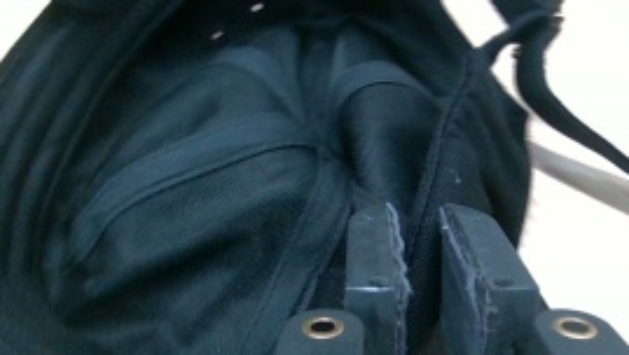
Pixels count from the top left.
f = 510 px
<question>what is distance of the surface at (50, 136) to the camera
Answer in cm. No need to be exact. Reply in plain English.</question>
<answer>The surface at (50, 136) lies at roughly 18 centimetres from the camera.</answer>
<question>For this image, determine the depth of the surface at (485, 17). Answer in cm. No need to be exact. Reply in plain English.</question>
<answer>The depth at the surface at (485, 17) is 24 centimetres.</answer>
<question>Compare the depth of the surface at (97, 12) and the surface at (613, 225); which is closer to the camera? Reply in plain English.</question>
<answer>Comparing the surface at (97, 12) with the surface at (613, 225), the nearer to the camera is the surface at (613, 225).</answer>
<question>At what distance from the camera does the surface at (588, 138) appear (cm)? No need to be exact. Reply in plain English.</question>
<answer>From where the picture was taken, the surface at (588, 138) is about 16 centimetres away.</answer>
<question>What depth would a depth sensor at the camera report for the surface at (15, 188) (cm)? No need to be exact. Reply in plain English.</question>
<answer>Measured from the camera, the surface at (15, 188) is 17 centimetres away.</answer>
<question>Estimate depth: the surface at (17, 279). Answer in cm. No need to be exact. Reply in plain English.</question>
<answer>In camera coordinates, the surface at (17, 279) has a depth of 16 centimetres.</answer>
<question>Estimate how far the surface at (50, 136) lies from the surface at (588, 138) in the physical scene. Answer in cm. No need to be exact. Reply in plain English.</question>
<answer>The actual distance between the surface at (588, 138) and the surface at (50, 136) is close to 18 centimetres.</answer>
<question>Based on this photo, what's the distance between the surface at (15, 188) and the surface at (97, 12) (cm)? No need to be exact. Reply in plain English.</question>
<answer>In the real scene, the surface at (15, 188) and the surface at (97, 12) are separated by 6 centimetres, point to point.</answer>
